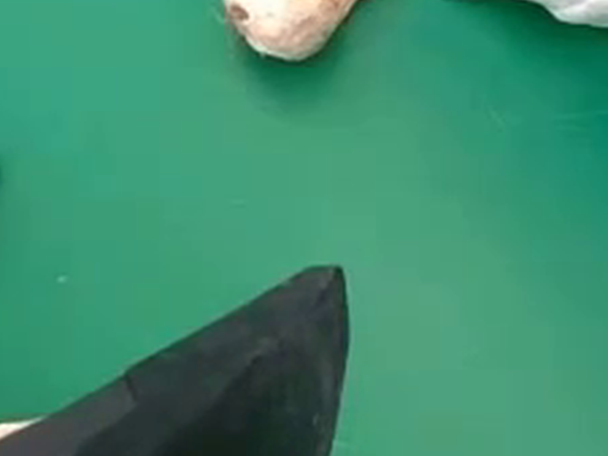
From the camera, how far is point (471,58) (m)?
Point (471,58) sits about 0.312 m away.
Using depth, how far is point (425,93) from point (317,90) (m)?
roughly 0.038 m
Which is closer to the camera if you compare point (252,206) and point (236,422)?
Point (236,422).
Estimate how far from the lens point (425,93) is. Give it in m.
Roughly 0.309 m.
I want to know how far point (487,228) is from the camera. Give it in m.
I'd estimate 0.287 m.
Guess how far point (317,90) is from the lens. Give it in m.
Its depth is about 0.313 m.
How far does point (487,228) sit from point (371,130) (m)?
Around 0.053 m.
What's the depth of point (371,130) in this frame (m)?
It's 0.305 m away.
